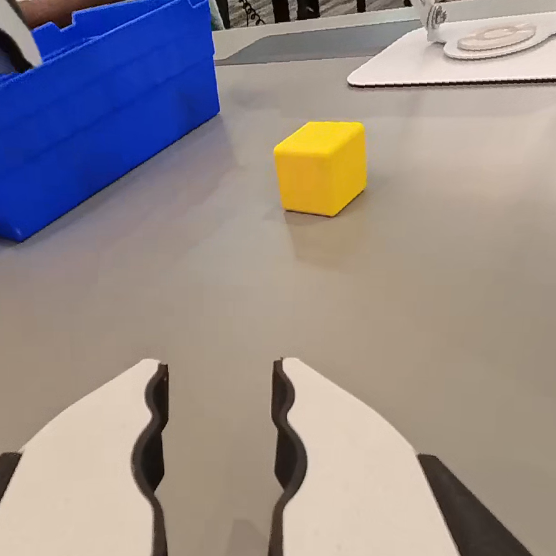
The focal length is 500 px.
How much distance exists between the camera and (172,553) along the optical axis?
15.7 centimetres

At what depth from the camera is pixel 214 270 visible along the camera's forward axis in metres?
0.32

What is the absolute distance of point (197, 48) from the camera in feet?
1.73

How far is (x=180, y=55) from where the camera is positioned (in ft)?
1.69

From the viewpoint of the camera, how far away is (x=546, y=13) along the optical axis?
588 mm

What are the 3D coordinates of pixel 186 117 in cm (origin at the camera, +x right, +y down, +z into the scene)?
(-9.4, -14.5, 53.8)

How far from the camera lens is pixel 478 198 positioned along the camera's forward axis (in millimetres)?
327

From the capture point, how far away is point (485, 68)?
0.50 metres

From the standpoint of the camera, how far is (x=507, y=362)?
213 millimetres

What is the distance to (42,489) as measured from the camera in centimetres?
7.4

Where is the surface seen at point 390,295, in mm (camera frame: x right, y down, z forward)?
(54, 13, 264)

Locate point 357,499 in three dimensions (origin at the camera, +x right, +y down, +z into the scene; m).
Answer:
(0.013, 0.037, 0.078)
